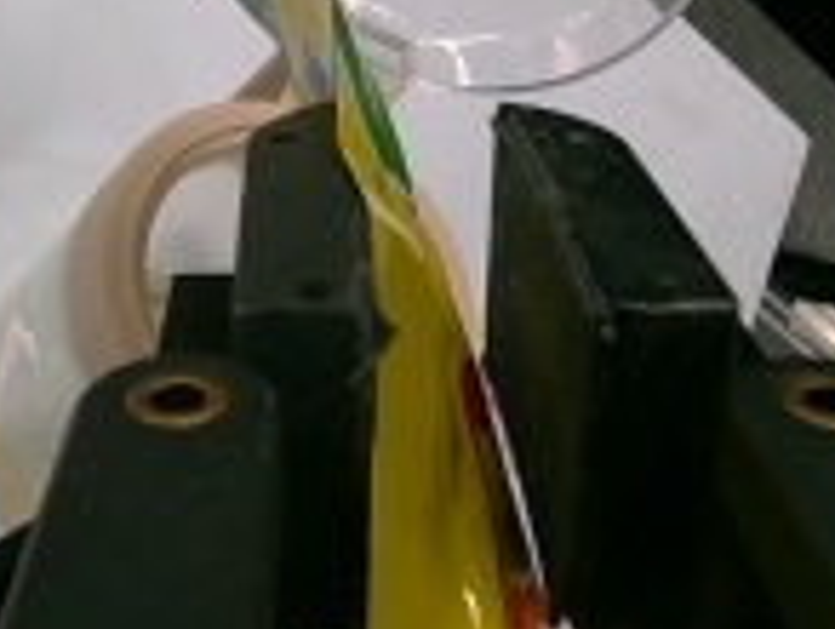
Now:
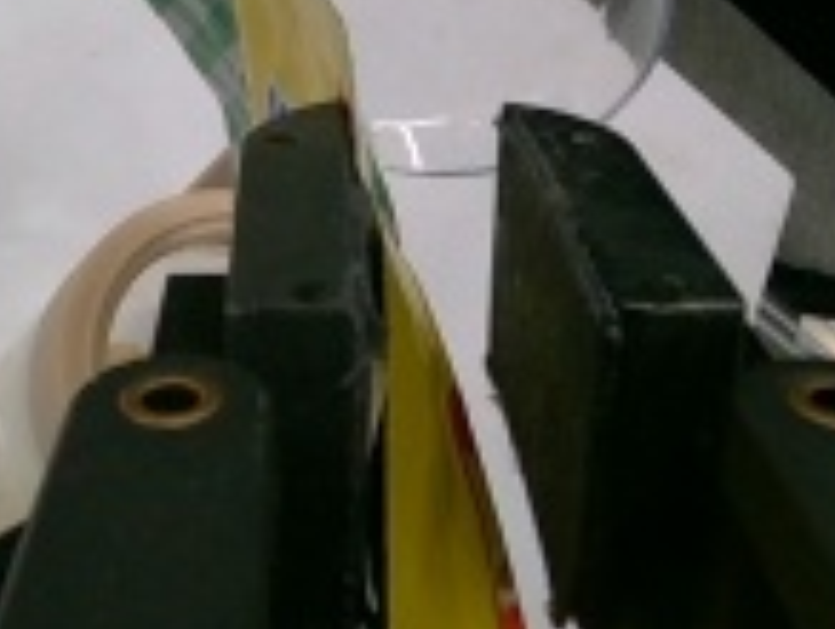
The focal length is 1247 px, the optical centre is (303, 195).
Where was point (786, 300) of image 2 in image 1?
[788, 286]
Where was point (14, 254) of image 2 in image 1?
[39, 175]
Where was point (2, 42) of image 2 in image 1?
out of view
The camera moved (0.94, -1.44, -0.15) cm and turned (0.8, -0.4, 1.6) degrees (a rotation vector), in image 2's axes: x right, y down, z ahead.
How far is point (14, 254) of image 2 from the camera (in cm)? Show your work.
Match in image 1: (39, 175)
Lens distortion: small
Corrected for the turn = (39, 175) rotated by (-0.8, 0.4, -1.6) degrees = (48, 200)
Disparity in y = 200 - 254 = -54 px
Pixels from centre = 200 - 195 = 5 px
Depth = (focal length * move down - pixels from centre * move ahead) / disparity = (1247 * (-1.44) - 5 * (-0.15)) / (-54) = (-1795.68 - (-0.75)) / (-54) = -1794.93 / (-54) = 33.2 cm
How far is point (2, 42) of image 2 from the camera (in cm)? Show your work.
Match in image 1: out of view, so can't triangulate
Depth by eye ~ 35.0 cm
